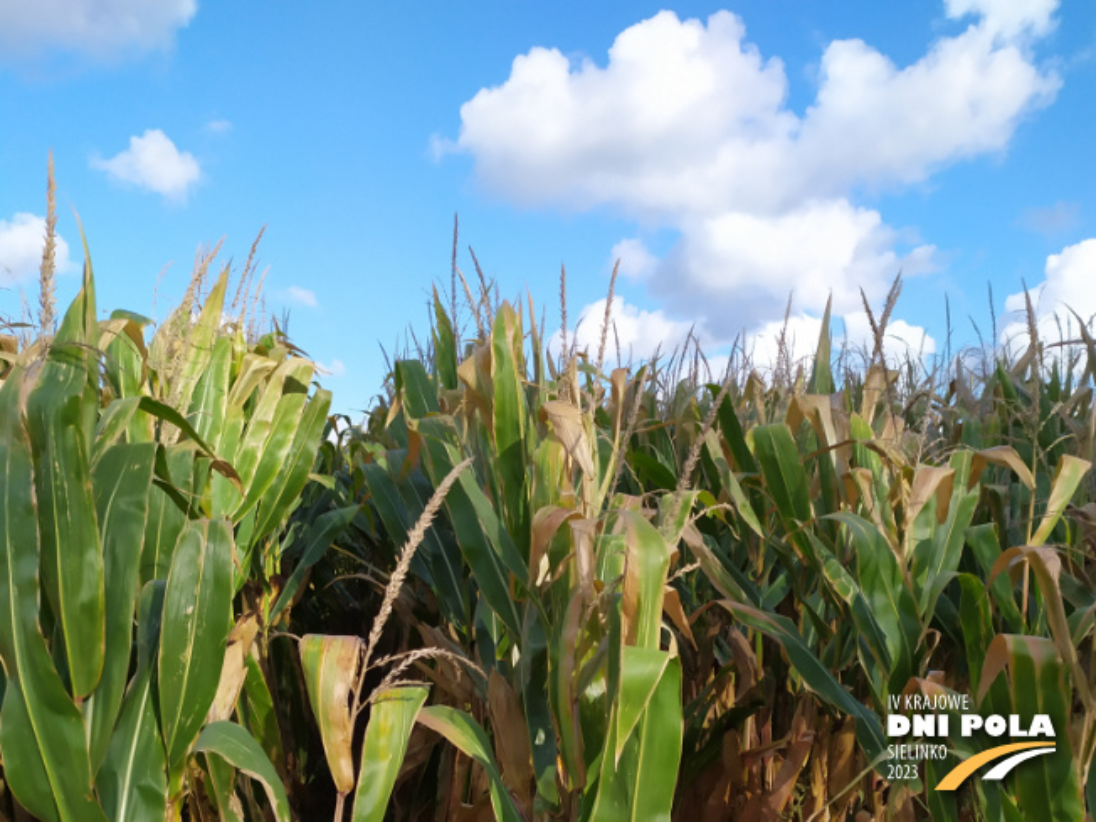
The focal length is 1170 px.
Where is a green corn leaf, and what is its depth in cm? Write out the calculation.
Location: (69, 495)
Endpoints: (79, 696), (86, 279)
Size in the image = √((86 - 79)² + (696 - 279)²) = 417 px
Physical size ≈ 58.0 cm
Depth = focal length · physical size / size in the image = 1170 · 58.0 / 417 = 162.7 cm
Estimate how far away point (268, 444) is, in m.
2.243
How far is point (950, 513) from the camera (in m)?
1.997
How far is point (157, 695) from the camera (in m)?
1.720
